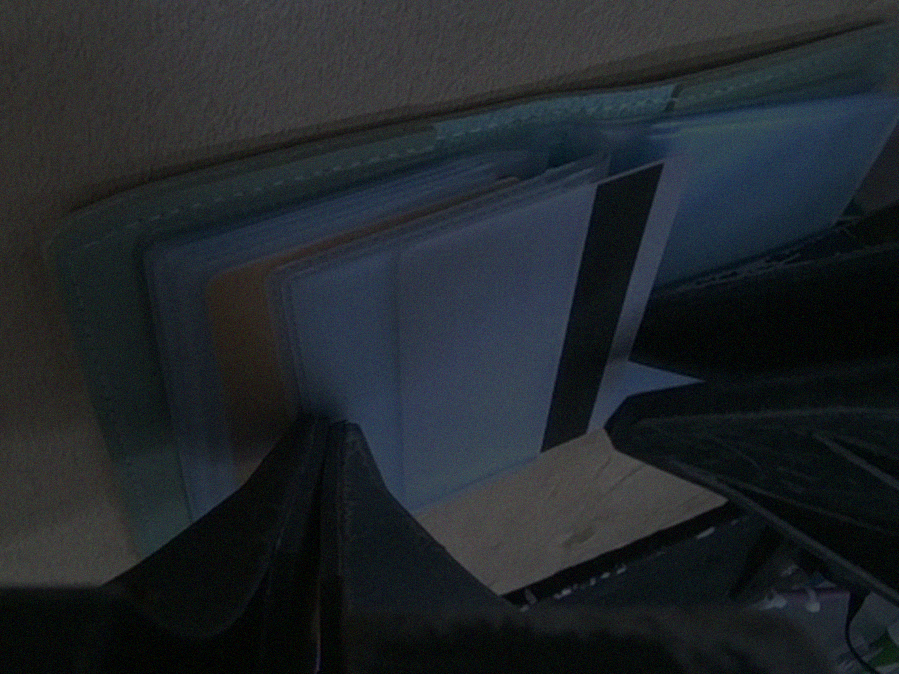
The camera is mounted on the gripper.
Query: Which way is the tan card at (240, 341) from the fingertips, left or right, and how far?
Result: 1.2 centimeters left.
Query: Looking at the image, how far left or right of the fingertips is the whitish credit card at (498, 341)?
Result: 3.2 centimeters right.
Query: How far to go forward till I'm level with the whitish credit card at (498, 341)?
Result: 1.4 centimeters.
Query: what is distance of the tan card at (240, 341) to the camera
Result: 12.5 centimeters.
